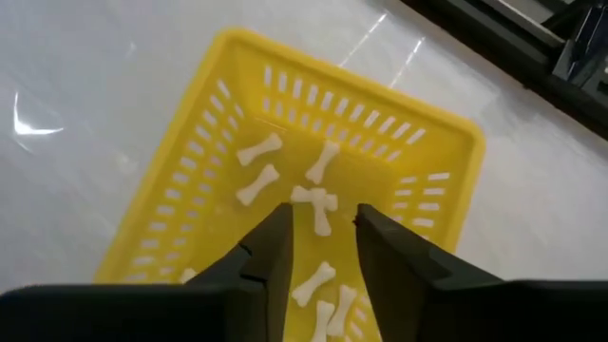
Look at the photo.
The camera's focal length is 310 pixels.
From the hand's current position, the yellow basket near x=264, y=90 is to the left.
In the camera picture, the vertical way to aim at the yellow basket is up.
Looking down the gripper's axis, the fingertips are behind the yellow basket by five centimetres.
